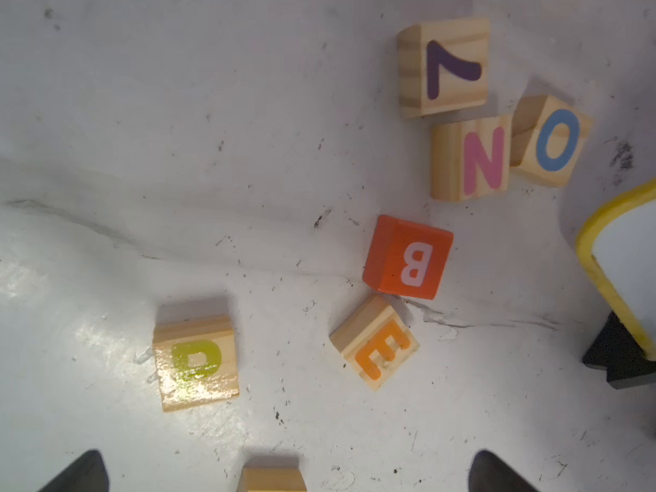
Moving 40 millimetres along the pointing direction, do the gripper's fingertips overshoot the block at pixel <441, 48>?
1) No
2) Yes
1
Holding the gripper in place, does the block at pixel <441, 48> have to shift left to align with it horizontally?
1) No
2) Yes
2
